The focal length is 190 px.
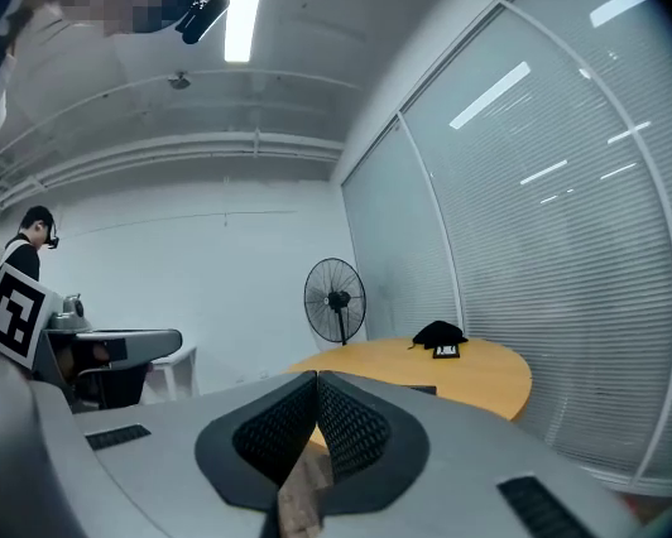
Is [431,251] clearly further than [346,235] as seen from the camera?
No

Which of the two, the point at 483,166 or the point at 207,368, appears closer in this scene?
the point at 483,166

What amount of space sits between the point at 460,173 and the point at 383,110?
966mm

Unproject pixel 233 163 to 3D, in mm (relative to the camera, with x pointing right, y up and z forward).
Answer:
(-1264, 1325, 2024)

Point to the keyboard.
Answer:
(418, 388)

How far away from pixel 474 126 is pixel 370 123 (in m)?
1.058

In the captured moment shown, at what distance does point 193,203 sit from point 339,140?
72.58 inches

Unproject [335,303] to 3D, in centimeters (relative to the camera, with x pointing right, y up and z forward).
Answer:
(-0.5, -31.2, 170.0)

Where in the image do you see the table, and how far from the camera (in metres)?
(475,371), 0.505 metres

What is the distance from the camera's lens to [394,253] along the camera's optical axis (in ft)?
4.955

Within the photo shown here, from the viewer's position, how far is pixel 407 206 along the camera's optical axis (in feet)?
4.409

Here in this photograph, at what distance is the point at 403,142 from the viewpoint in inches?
50.15

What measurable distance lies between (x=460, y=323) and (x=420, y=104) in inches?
58.09

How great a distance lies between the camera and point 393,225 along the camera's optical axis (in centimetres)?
149.8

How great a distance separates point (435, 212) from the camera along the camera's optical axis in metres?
1.134

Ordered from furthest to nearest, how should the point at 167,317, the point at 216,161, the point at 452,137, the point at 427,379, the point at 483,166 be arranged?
the point at 216,161 → the point at 167,317 → the point at 452,137 → the point at 483,166 → the point at 427,379

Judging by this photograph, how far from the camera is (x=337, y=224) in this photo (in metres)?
2.262

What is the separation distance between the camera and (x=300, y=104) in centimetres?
192.6

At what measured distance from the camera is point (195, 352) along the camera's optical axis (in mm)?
1430
